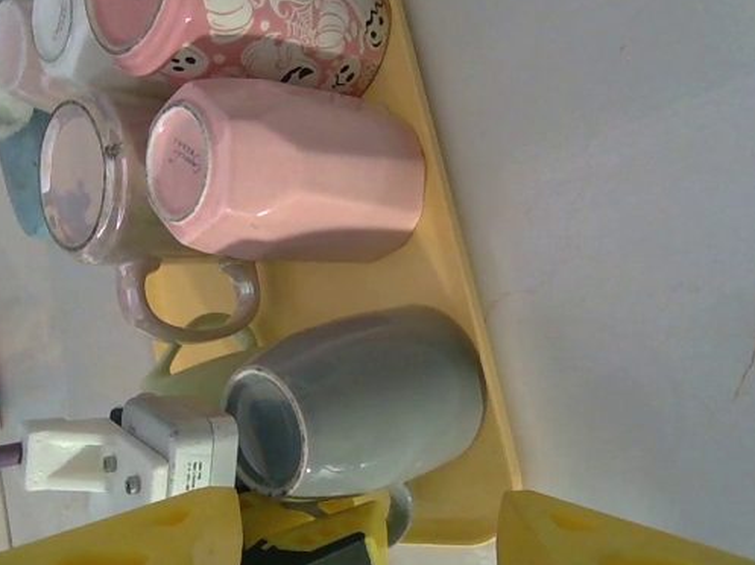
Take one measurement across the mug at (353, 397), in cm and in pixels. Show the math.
True span: about 7.1 cm
Endpoints: (338, 320), (372, 489)
Span in the image = sqrt((372 - 338)^2 + (489 - 320)^2) = 172 px
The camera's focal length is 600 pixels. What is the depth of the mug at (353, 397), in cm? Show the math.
Distance from the camera = focal length * true span / span in the image = 600 * 7.1 / 172 = 24.8 cm
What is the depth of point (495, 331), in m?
0.28
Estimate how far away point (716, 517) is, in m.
0.22
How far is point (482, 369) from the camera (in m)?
0.28
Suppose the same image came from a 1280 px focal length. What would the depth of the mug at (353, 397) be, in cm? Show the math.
Distance from the camera = focal length * true span / span in the image = 1280 * 7.1 / 172 = 52.8 cm
